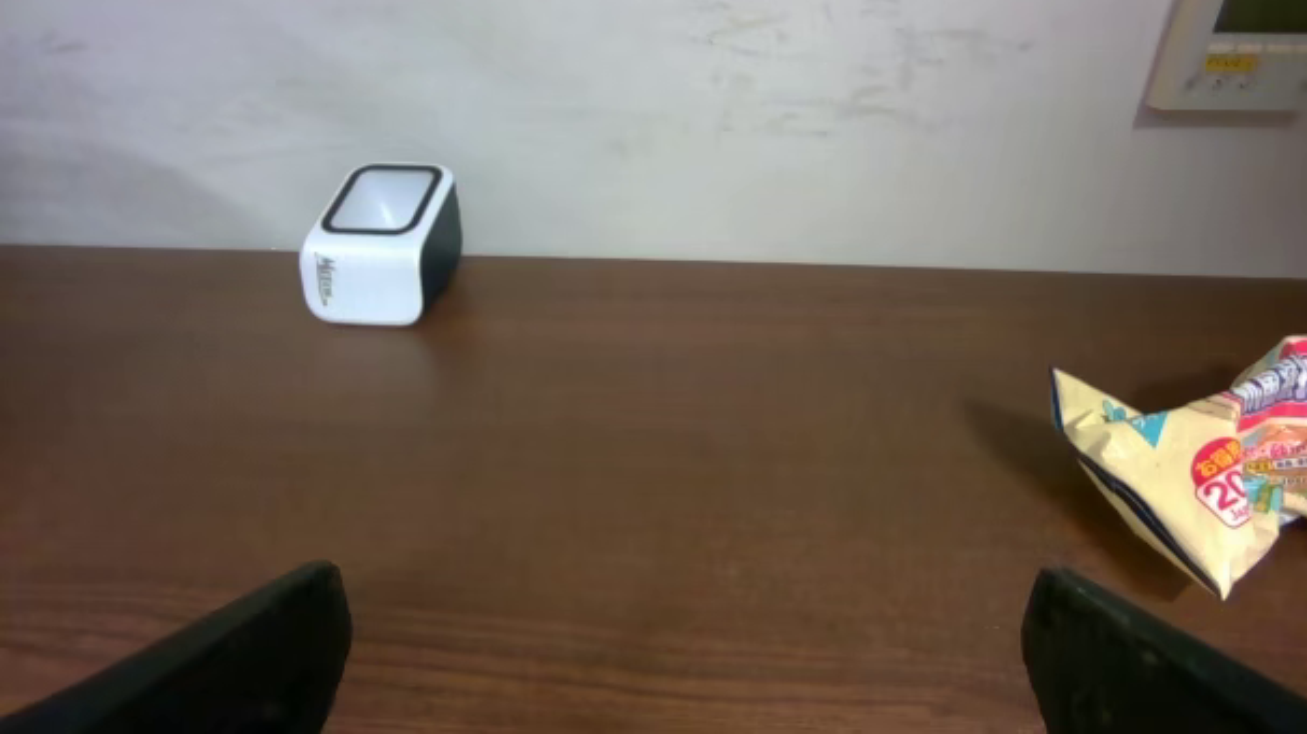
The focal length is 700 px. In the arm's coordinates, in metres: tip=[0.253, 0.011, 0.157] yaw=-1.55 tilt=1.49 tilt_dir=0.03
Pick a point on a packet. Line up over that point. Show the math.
Packet: at (1237, 463)
Going straight down, the gripper lands: below the picture
Error right in the picture ≈ 0.240 m
Error up in the picture ≈ 0.174 m
Picture right, in the arm's axes = (cos(yaw), sin(yaw)) = (cos(-1.55), sin(-1.55)) = (0.021, -1.000)
Picture up, in the arm's axes = (-sin(yaw), cos(yaw)) = (1.000, 0.021)
Move = error right × picture right + error up × picture up = 0.240 × (0.021, -1.000) + 0.174 × (1.000, 0.021) = (0.179, -0.236) m
Target = tip + move = (0.253, 0.011) + (0.179, -0.236) = (0.432, -0.225) m
Length of the move = √(0.179² + (-0.236)²) = 0.296 m
Lined up before moving (within 0.02 m)? 0.296 ≥ 0.02, so no
